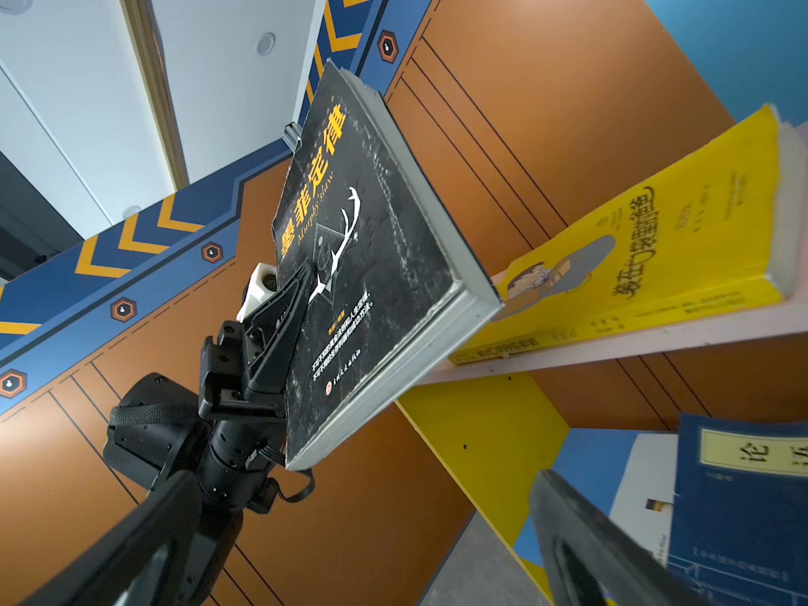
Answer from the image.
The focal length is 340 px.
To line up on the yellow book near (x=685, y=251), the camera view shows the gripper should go up.
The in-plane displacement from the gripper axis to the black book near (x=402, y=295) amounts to 1.7 cm right and 2.7 cm up.
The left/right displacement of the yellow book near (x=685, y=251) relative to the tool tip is 16.3 cm right.
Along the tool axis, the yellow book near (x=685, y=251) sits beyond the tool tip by 9.7 cm.
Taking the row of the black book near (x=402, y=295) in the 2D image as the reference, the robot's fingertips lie below it.
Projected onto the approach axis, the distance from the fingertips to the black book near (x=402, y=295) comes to 5.8 cm.
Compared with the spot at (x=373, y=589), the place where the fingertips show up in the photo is higher.
